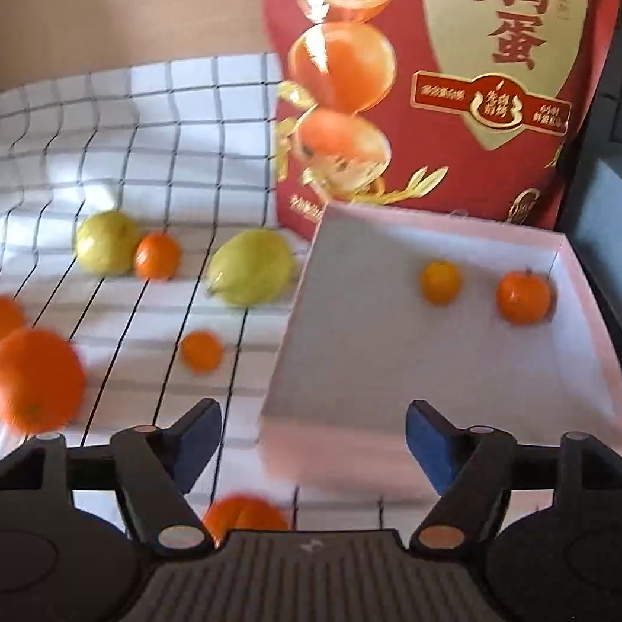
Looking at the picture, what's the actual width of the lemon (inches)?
approx. 2.8 inches
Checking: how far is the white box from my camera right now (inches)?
approx. 11.7 inches
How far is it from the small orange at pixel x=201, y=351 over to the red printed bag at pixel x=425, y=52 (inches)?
approx. 9.9 inches
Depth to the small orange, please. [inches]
approx. 11.2 inches
